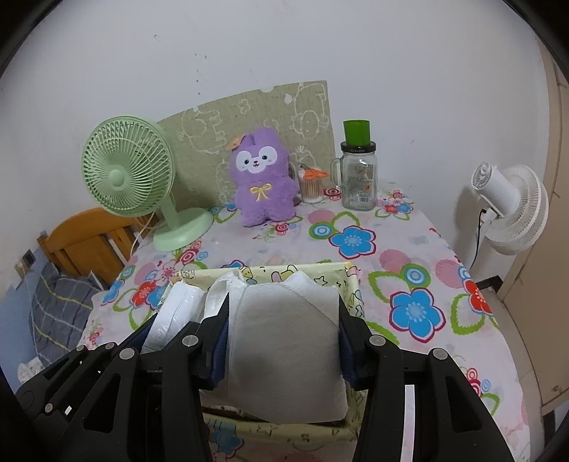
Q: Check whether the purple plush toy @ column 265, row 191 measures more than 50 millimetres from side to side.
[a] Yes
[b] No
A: [a]
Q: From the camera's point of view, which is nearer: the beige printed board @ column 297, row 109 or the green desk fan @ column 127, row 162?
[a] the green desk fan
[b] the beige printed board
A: [a]
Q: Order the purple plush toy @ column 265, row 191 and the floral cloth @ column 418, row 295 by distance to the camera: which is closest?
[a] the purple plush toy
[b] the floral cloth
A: [b]
